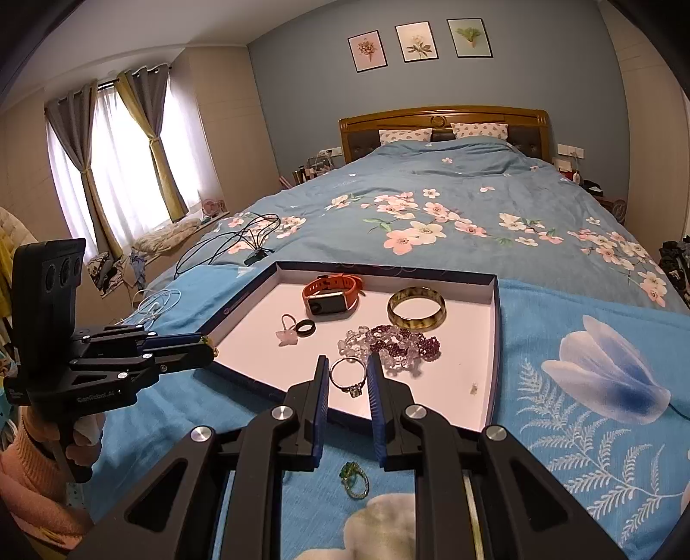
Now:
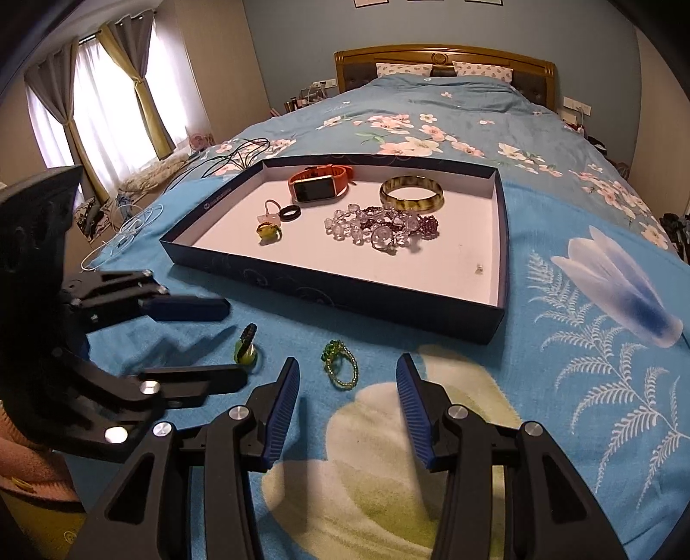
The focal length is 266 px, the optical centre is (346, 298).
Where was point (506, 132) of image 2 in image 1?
[507, 198]
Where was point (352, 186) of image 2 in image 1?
[362, 297]
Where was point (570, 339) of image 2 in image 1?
[551, 443]
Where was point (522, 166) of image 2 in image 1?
[523, 239]
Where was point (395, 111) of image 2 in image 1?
[399, 189]
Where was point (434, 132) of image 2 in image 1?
[437, 211]
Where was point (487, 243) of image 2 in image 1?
[483, 358]
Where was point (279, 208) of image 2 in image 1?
[295, 321]
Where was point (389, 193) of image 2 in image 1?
[396, 309]
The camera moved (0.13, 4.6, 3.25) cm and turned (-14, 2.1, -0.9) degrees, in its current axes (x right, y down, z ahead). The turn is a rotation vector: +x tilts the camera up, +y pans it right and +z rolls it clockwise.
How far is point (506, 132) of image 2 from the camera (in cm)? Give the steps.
Same point in image 1: (507, 198)
Lens distortion: too large to triangulate
Depth ~ 67.5 cm
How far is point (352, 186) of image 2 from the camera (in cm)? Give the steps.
Same point in image 1: (362, 297)
Lens distortion: too large to triangulate
Depth ~ 27.2 cm
